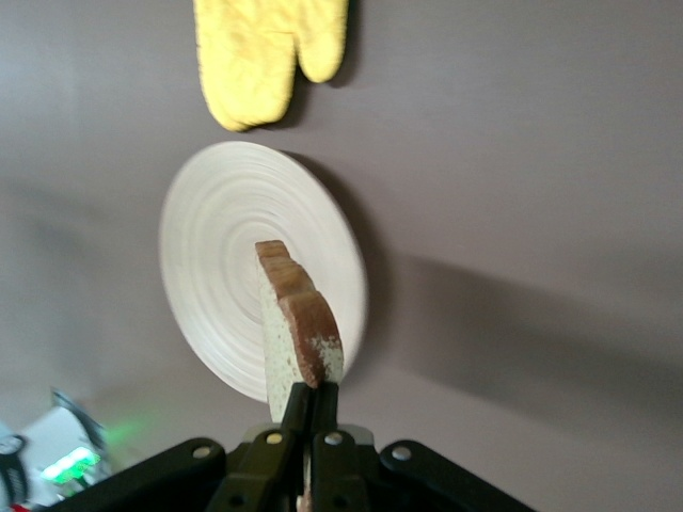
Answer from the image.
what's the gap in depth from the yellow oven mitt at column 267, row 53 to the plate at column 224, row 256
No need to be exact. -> Roughly 11 centimetres
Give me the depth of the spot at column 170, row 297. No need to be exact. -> Roughly 54 centimetres
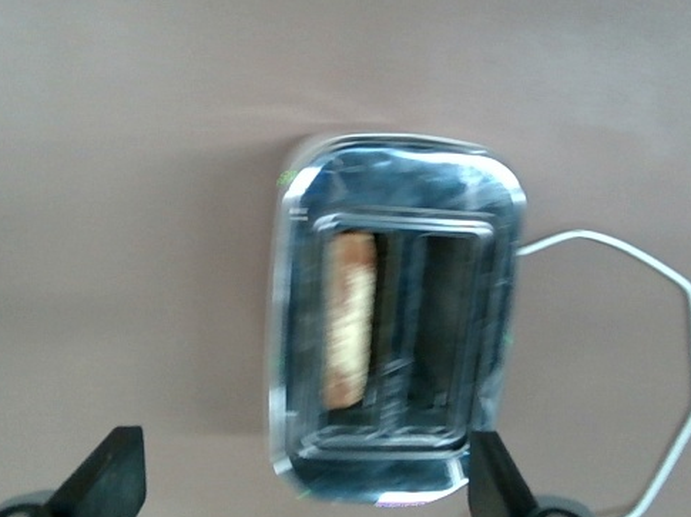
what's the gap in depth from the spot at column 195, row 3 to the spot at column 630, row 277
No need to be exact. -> Roughly 11 centimetres
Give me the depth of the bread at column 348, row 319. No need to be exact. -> Roughly 35 centimetres
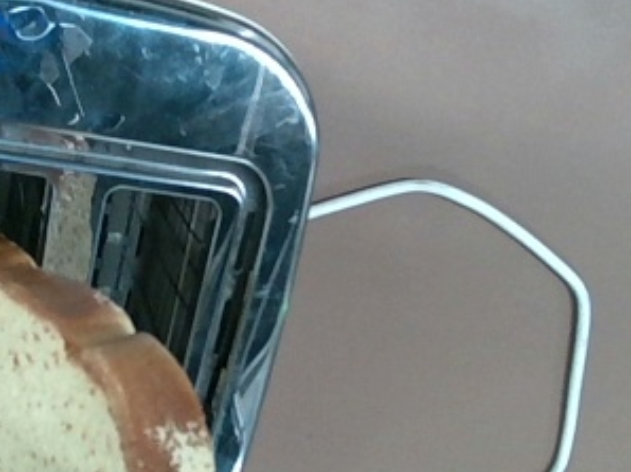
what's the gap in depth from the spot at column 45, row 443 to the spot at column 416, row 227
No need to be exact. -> Roughly 33 centimetres
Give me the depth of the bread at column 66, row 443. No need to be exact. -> Roughly 17 centimetres
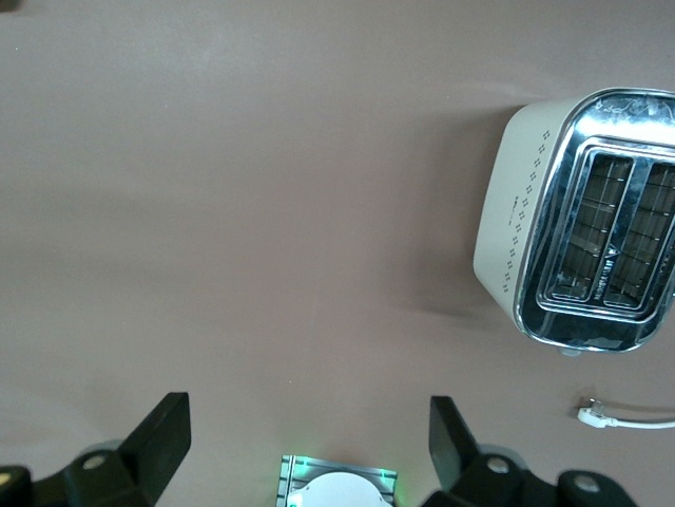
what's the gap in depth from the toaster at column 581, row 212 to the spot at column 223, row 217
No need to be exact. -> Roughly 16 centimetres
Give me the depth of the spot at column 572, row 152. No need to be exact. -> Roughly 36 centimetres
